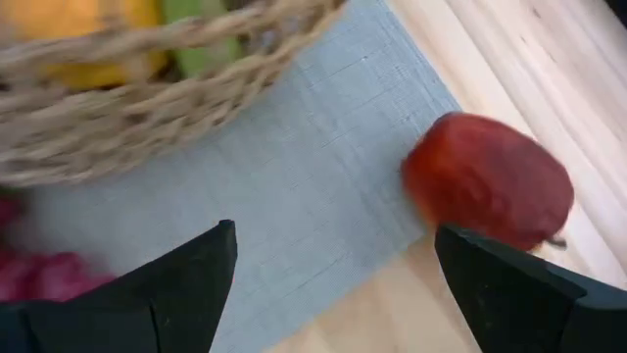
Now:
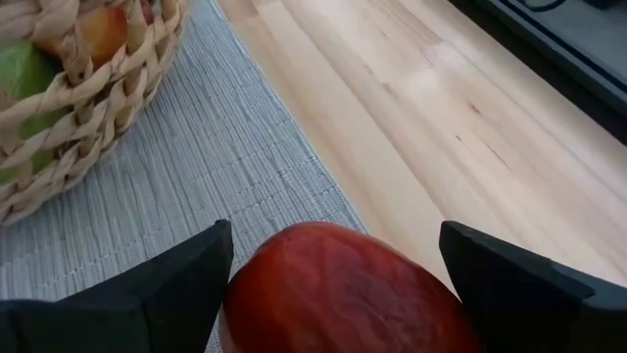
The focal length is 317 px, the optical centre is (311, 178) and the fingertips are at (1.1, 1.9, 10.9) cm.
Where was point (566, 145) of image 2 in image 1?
[597, 47]
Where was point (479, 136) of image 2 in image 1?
[537, 39]
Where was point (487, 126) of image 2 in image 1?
[543, 28]
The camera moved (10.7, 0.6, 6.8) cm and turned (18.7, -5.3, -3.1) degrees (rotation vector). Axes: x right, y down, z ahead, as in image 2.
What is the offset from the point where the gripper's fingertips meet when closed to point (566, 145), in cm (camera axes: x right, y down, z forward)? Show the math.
Match in image 1: (597, 47)
Lens distortion: small
Corrected for the turn = (597, 47) rotated by (-18.7, 5.3, 3.1) degrees = (635, 167)
Parallax in x = 635 - 566 = 69 px
Pixels from centre = 635 - 311 = 324 px
Depth = (focal length × move right - pixels from centre × move ahead) / parallax = (317 × 10.7 - 324 × 6.8) / 69 = (3391.9 - 2203.2) / 69 = 1188.7 / 69 = 17.2 cm
Right of the camera ≈ 14.1 cm
Down from the camera ≈ -1.8 cm
Offset = (right, down, depth) - fingertips = (14.1, -1.8, 17.2) - (1.1, 1.9, 10.9) = (13.0, -3.7, 6.3) cm
Would the fingertips close on that exact spot? no
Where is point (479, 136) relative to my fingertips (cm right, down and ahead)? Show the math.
Match in image 1: (537, 39)
Lens distortion: small
Corrected for the turn = (537, 39) rotated by (-18.7, 5.3, 3.1) degrees = (568, 158)
Parallax in x = 568 - 479 = 89 px
Pixels from centre = 568 - 311 = 257 px
Depth = (focal length × move right - pixels from centre × move ahead) / parallax = (317 × 10.7 - 257 × 6.8) / 89 = (3391.9 - 1747.6) / 89 = 1644.3 / 89 = 18.5 cm
Right of the camera ≈ 10.0 cm
Down from the camera ≈ -2.4 cm
Offset = (right, down, depth) - fingertips = (10.0, -2.4, 18.5) - (1.1, 1.9, 10.9) = (8.9, -4.3, 7.6) cm
Would the fingertips close on that exact spot? no
